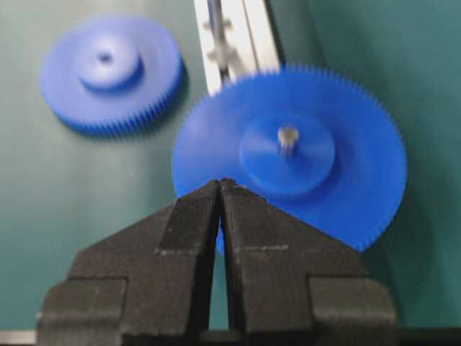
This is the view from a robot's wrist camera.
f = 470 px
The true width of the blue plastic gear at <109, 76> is 118 millimeters.
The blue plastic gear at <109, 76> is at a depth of 380 millimeters.
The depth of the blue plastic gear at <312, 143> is 294 millimeters.
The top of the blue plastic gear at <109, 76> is 25 millimeters above the table.
